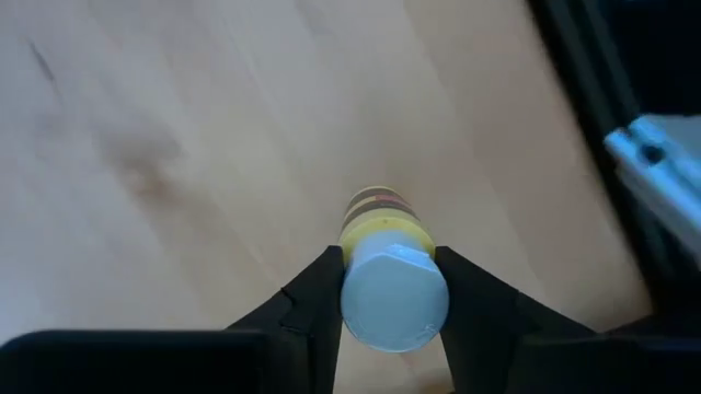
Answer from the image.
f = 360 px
viewer distance to pixel 203,220 (centimetres) = 20.6
the small yellow paint bottle at 381,228 distance from pixel 154,303 (centimetres) = 18.6
more remote of pixel 226,197 and the small yellow paint bottle at 381,228 = pixel 226,197
pixel 154,303 observed depth (centimetres) = 22.2
